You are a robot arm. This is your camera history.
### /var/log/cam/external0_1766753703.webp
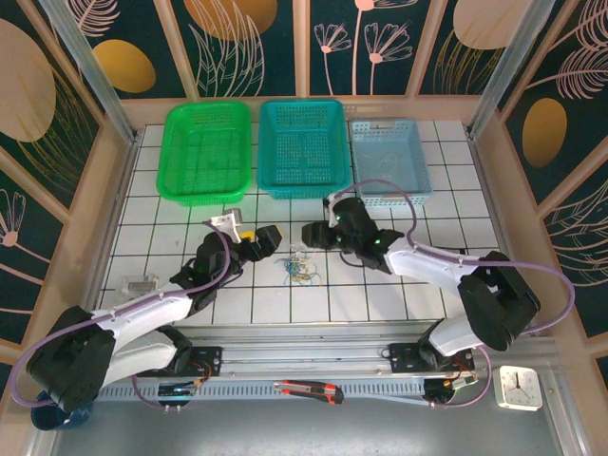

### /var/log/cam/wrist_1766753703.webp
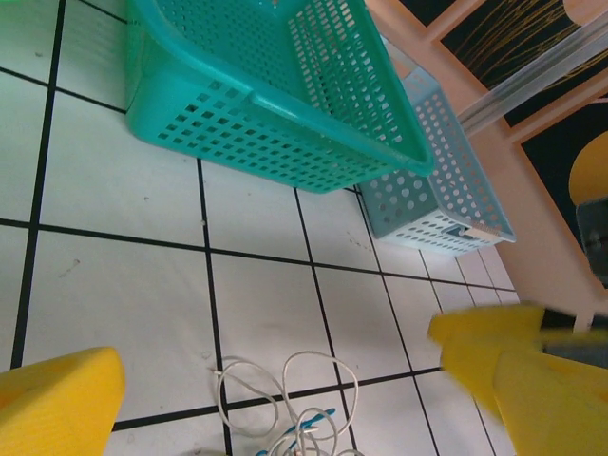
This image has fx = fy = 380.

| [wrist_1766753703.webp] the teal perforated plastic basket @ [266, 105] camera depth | 20 centimeters. |
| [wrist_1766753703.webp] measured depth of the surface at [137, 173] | 25 centimeters. |
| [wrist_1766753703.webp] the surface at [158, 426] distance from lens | 19 centimeters. |
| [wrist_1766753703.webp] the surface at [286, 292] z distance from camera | 29 centimeters. |
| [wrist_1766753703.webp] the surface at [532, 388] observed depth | 8 centimeters. |
